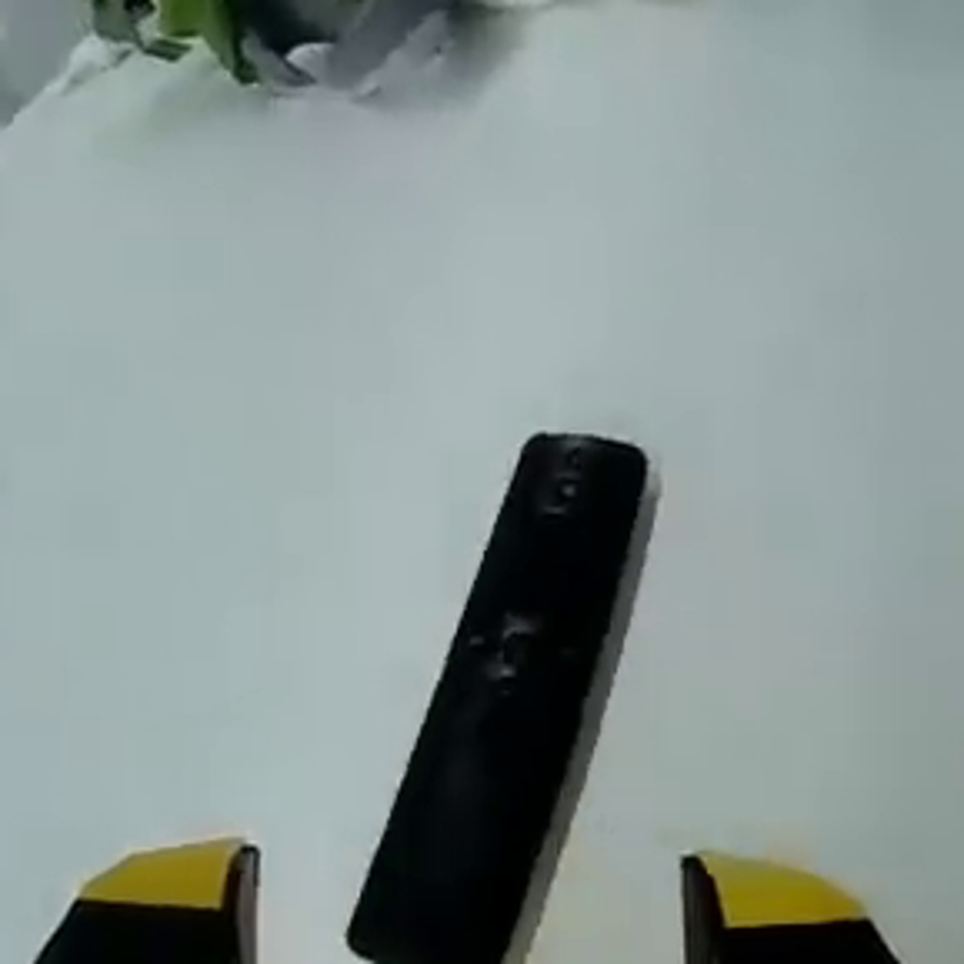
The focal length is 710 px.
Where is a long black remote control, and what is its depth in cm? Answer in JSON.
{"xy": [502, 708], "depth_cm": 17.1}
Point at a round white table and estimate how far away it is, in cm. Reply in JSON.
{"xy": [875, 381], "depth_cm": 19.9}
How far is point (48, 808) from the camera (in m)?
0.184
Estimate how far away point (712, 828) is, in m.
0.150
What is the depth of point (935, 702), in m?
0.150
